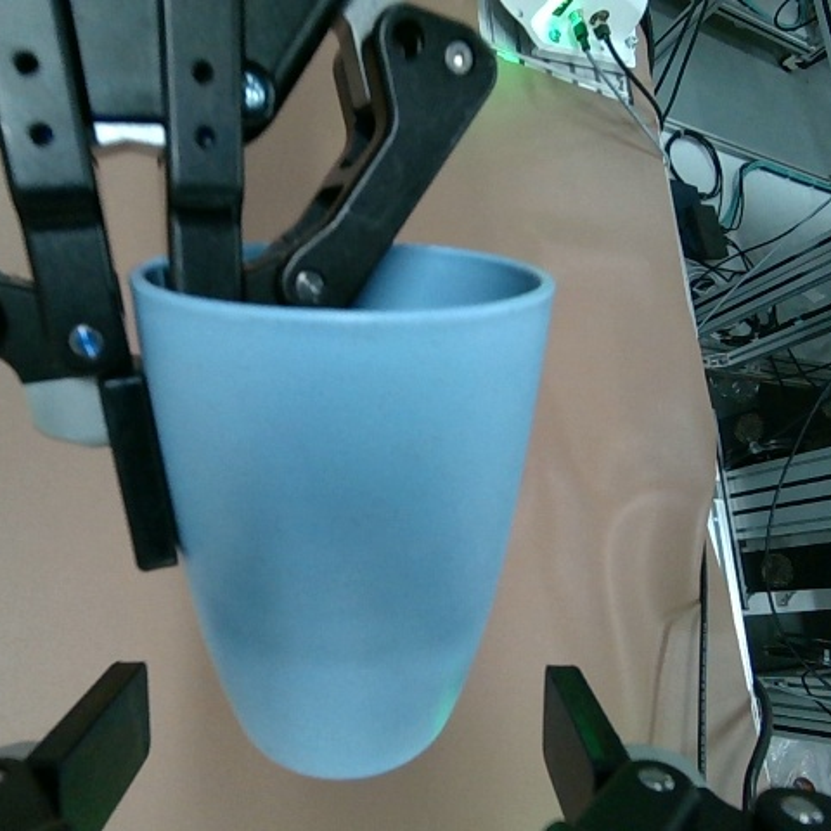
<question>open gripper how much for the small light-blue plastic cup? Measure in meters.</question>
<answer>~0.065m</answer>
